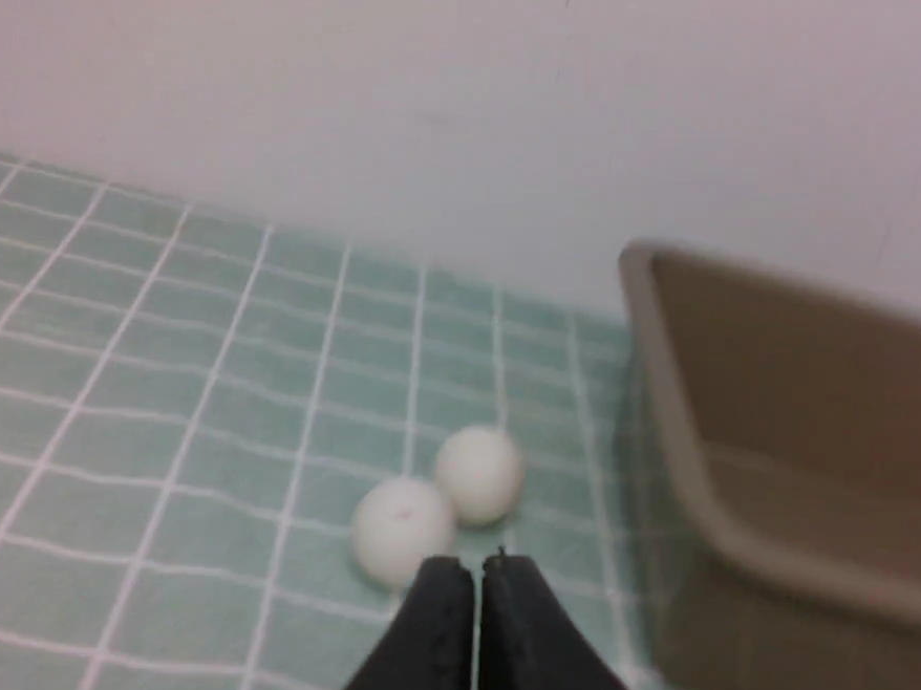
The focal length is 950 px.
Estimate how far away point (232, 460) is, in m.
0.392
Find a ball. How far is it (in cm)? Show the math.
Pixel: (482, 465)
Edges: (456, 433), (508, 513)
Size in the image = sqrt((508 - 456)^2 + (513 - 433)^2) = 95 px
Physical size ≈ 4.0 cm
Depth = focal length * physical size / size in the image = 950 * 4.0 / 95 = 40.0 cm
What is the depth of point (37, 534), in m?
0.330
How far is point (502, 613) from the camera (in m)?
0.098
